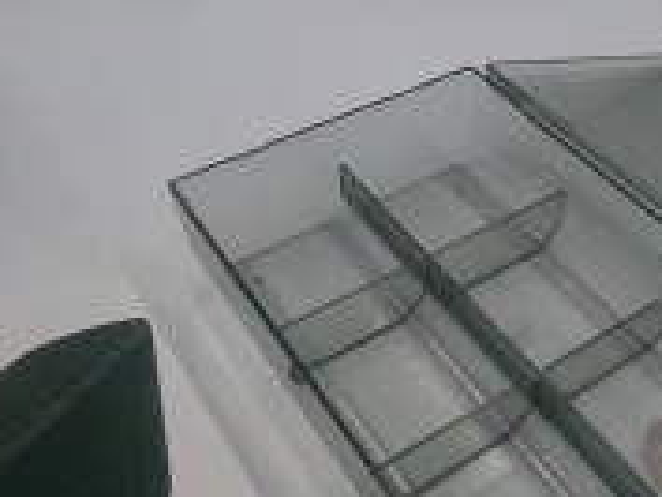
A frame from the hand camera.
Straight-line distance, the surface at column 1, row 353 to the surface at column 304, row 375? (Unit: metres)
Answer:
~0.130 m
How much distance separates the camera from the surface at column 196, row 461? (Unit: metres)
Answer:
~0.256 m
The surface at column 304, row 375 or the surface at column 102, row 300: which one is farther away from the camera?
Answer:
the surface at column 102, row 300
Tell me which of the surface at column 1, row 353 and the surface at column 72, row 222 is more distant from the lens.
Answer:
the surface at column 72, row 222
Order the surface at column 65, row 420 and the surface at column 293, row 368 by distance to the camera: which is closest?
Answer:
the surface at column 65, row 420
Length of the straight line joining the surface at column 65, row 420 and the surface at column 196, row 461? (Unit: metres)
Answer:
~0.190 m
